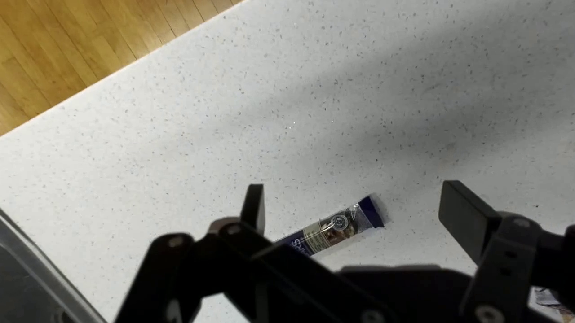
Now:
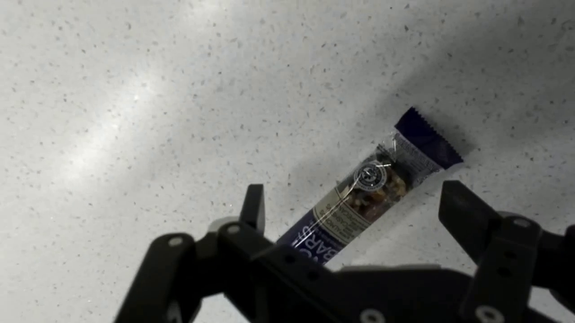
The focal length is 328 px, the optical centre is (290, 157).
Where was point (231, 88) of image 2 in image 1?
[282, 158]
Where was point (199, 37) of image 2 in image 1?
[276, 130]
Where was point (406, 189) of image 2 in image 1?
[354, 233]
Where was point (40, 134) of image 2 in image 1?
[155, 147]
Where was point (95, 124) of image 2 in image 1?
[194, 152]
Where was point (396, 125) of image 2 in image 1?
[359, 202]
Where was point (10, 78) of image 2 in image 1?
[152, 113]
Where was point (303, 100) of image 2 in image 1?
[317, 176]
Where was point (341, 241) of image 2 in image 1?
[314, 251]
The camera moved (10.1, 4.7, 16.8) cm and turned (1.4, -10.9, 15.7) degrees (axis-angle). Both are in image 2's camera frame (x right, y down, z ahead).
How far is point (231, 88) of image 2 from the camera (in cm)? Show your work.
In image 1: (282, 158)
Lens distortion: small
Corrected for the turn = (282, 158) rotated by (-1.4, 10.9, -15.7) degrees = (346, 160)
Shift in x = 346 − 231 = 115 px
Pixels from centre = 346 − 290 = 56 px
Depth = (focal length × move right − pixels from centre × move ahead) / shift = (328 × 10.1 − 56 × 16.8) / 115 = (3312.8 − 940.8) / 115 = 2372 / 115 = 20.6 cm
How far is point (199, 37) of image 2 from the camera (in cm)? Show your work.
In image 1: (276, 130)
Lens distortion: small
Corrected for the turn = (276, 130) rotated by (-1.4, 10.9, -15.7) degrees = (332, 134)
Shift in x = 332 − 199 = 133 px
Pixels from centre = 332 − 290 = 42 px
Depth = (focal length × move right − pixels from centre × move ahead) / shift = (328 × 10.1 − 42 × 16.8) / 133 = (3312.8 − 705.6) / 133 = 2607.2 / 133 = 19.6 cm
